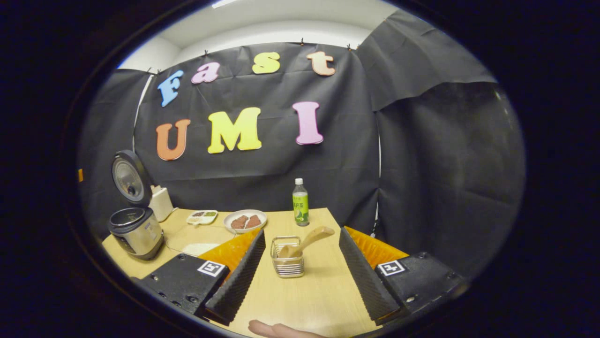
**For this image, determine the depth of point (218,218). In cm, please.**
65.2

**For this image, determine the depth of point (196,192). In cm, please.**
79.9

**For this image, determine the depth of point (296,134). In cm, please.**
85.5

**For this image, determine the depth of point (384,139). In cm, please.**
79.2

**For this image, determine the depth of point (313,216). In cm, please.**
67.7

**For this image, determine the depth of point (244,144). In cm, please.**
84.6

